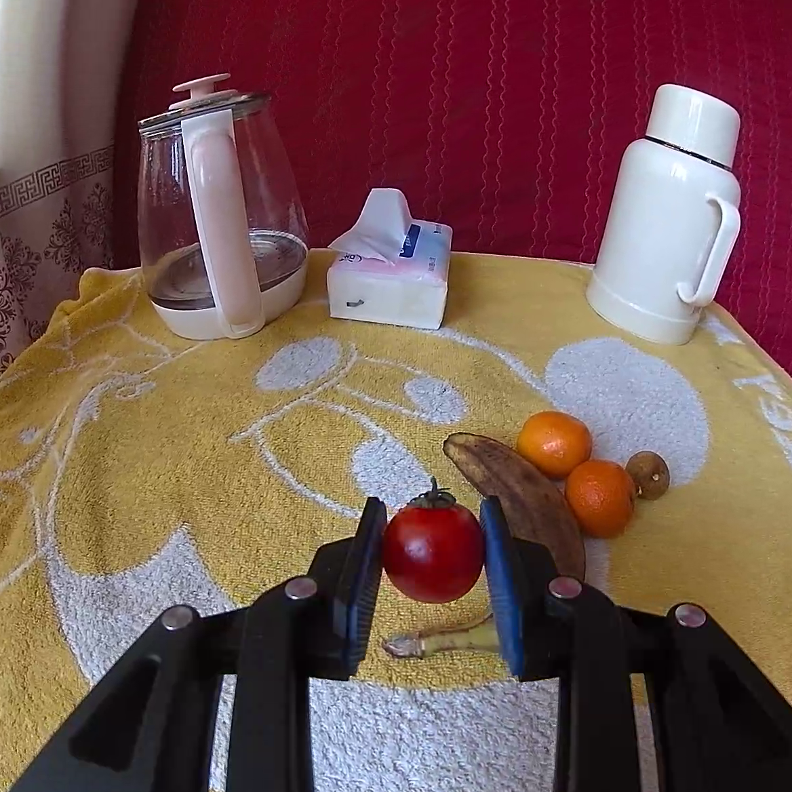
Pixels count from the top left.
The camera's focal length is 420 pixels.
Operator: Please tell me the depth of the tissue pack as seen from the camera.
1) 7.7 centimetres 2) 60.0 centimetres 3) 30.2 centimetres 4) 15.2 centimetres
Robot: 3)
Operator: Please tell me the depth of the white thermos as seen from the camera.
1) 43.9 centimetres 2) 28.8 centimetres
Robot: 2)
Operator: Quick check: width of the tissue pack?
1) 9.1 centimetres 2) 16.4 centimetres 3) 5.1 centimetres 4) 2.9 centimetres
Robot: 1)
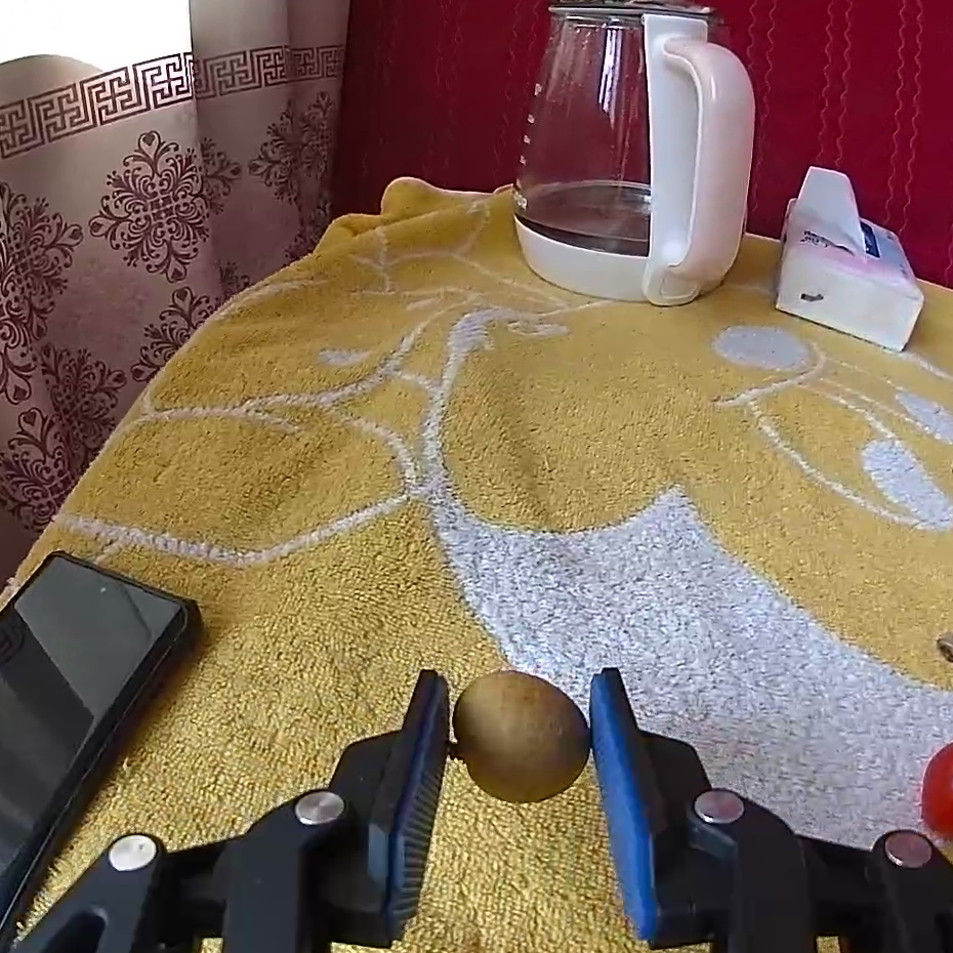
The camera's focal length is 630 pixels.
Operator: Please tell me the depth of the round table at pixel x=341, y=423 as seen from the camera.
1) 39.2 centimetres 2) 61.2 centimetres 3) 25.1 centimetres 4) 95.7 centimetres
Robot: 3)
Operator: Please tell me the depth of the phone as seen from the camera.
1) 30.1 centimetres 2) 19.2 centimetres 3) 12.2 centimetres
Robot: 3)
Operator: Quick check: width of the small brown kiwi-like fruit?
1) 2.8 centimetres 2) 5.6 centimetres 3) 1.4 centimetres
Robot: 1)
